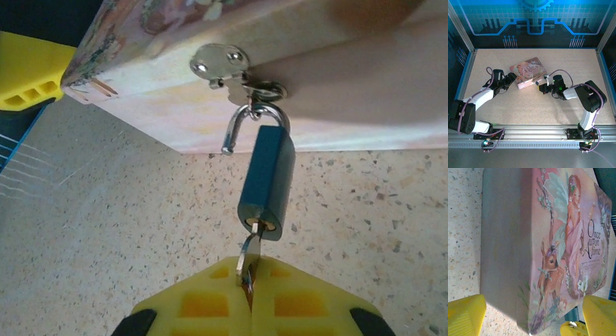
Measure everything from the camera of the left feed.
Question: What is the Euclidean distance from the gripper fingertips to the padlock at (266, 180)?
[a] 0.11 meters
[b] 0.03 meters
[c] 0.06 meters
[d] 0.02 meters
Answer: [b]

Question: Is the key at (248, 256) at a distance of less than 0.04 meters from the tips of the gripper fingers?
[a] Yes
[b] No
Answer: [a]

